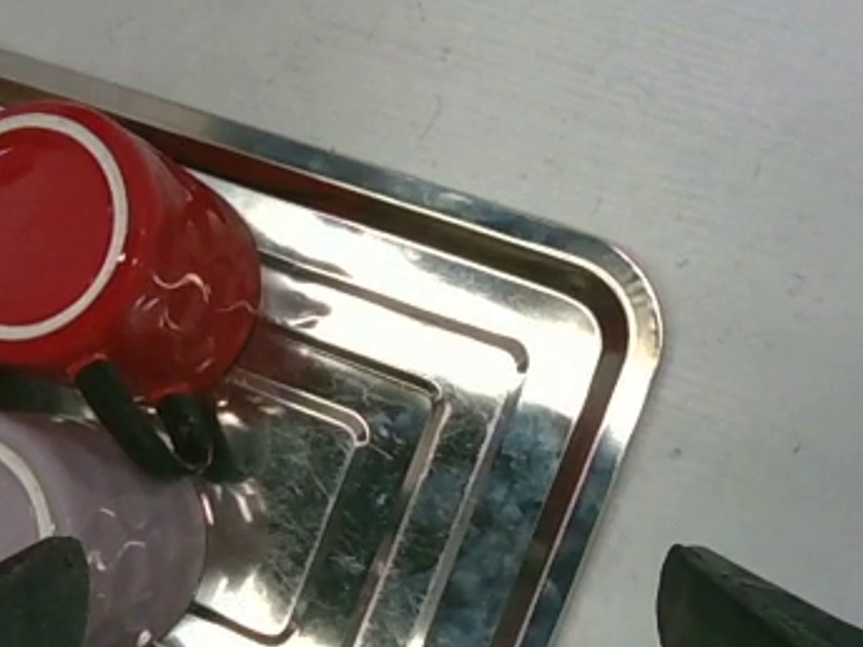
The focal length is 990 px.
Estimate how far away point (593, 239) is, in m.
0.33
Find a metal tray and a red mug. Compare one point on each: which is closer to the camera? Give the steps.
Metal tray: at (437, 392), depth ≈ 34.7 cm
Red mug: at (81, 262), depth ≈ 28.6 cm
Compare the depths: 28.6 < 34.7
Answer: red mug
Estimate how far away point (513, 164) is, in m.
0.35
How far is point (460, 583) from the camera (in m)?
0.34
